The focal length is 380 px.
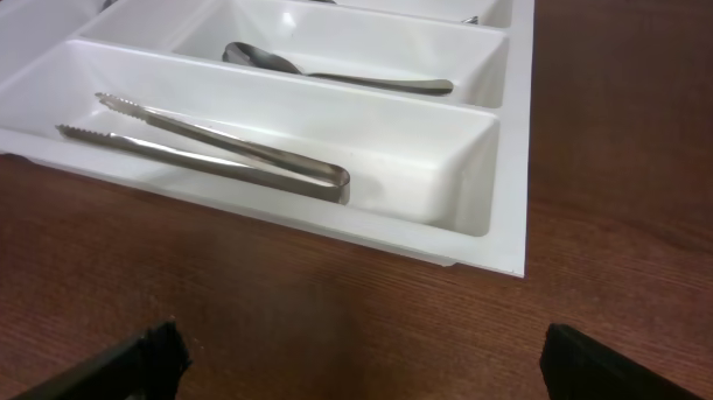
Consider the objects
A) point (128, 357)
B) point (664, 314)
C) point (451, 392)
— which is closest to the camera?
point (128, 357)

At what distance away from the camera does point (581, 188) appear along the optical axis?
26.4 centimetres

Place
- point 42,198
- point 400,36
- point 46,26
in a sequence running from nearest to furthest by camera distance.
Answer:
1. point 42,198
2. point 400,36
3. point 46,26

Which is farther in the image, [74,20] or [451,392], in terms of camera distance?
[74,20]

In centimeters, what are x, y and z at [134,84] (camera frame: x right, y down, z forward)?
(-17.8, -9.3, 30.4)

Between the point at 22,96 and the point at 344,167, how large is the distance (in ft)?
0.78

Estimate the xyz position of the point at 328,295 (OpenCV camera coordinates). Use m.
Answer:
(-0.016, 0.056, 0.220)

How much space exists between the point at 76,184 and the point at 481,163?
0.930 feet

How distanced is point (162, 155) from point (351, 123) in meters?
0.14

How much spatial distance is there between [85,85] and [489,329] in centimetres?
35.2

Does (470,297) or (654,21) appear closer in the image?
(470,297)

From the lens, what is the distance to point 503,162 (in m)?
0.21

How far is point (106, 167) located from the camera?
8.38 inches

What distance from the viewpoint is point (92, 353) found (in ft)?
0.67

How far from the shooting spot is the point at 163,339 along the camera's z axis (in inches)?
3.42

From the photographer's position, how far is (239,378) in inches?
7.66

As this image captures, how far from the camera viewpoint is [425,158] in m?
0.27

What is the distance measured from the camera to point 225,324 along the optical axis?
21.1 cm

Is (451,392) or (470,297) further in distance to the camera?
(470,297)

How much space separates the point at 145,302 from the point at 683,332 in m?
0.30

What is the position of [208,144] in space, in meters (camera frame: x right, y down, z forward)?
(-0.114, -0.043, 0.292)

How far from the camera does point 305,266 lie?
23.2cm

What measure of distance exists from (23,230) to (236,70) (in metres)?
0.18
